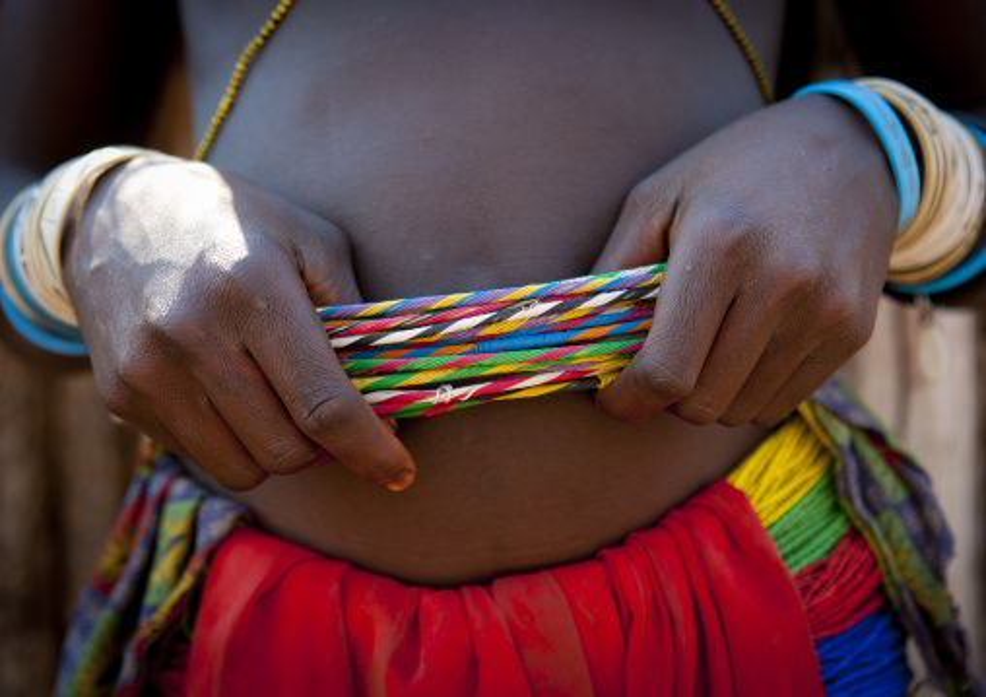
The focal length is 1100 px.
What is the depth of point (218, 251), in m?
0.32
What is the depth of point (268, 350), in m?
0.32
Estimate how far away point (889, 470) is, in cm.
41.9
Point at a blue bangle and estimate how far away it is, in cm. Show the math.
Pixel: (886, 136)
Opposite edges: (843, 80), (917, 212)
Size in pixels = sqrt((917 - 843)**2 + (212 - 80)**2) = 151 px
Actual size ~ 5.0 cm
Depth = focal length * actual size / size in pixels = 1100 * 5.0 / 151 = 36.4 cm
